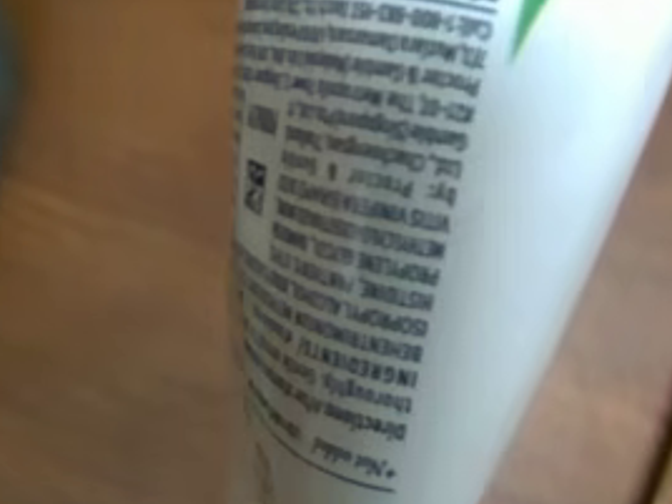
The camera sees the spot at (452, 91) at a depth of 6.8 cm.
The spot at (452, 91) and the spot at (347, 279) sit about 1.9 cm from each other.
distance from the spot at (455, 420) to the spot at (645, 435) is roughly 40.1 cm
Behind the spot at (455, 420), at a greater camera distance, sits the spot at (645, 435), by 36.1 cm.
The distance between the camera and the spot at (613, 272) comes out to 44.8 cm.
